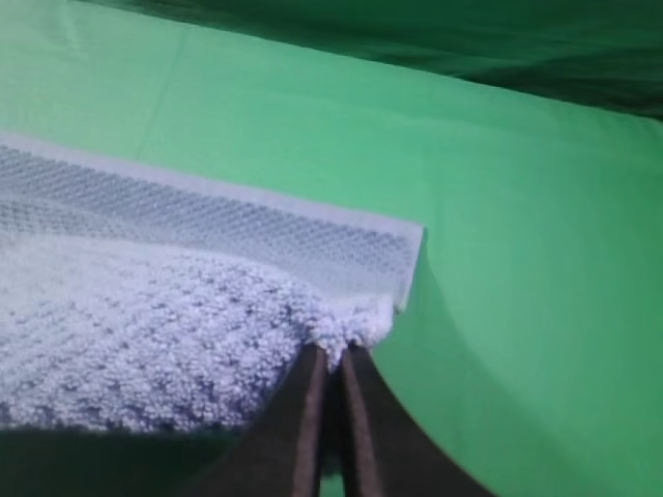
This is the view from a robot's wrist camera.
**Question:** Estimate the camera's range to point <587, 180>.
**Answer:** 433 mm

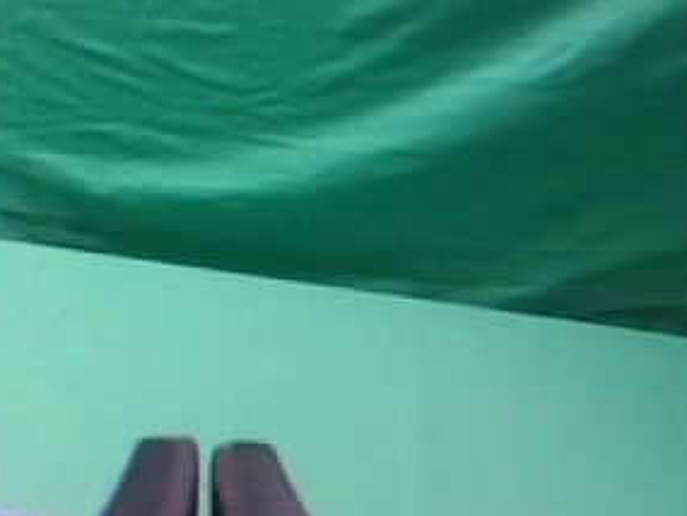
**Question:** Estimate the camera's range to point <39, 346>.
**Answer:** 767 mm

